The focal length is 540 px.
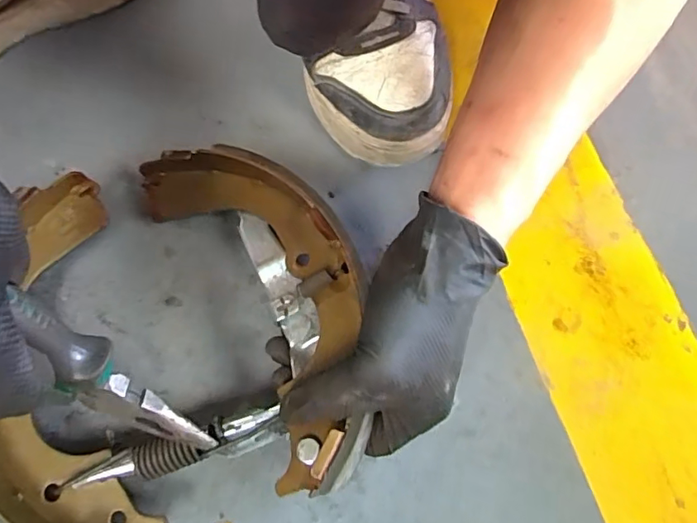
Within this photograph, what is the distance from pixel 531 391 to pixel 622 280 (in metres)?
0.101

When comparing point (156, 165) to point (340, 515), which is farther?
point (156, 165)

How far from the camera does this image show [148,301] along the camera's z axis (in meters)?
0.370

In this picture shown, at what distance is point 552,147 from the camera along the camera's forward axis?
10.81 inches

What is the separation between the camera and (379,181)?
39.6 centimetres

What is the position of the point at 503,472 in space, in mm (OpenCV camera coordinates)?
(94, 128, 327)

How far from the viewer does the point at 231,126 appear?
41.8 centimetres

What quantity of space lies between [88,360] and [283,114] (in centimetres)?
25.6

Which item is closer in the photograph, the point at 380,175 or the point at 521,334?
the point at 521,334

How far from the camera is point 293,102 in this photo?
0.422 m

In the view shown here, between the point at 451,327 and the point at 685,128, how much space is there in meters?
0.274

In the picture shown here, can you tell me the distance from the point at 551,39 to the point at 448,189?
8.8 cm

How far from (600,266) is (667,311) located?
5.1 centimetres

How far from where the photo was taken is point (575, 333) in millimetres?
354

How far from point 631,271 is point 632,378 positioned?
0.073m

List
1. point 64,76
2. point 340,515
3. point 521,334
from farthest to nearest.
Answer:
point 64,76 → point 521,334 → point 340,515

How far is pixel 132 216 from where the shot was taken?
0.393m

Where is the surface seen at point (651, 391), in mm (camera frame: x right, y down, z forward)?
(192, 83, 341)

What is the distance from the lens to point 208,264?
38.0cm

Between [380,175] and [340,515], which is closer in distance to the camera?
[340,515]

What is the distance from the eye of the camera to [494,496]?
323 millimetres

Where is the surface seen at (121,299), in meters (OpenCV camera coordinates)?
(-0.157, 0.026, 0.371)

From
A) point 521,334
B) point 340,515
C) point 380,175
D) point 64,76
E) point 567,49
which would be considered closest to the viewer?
point 567,49
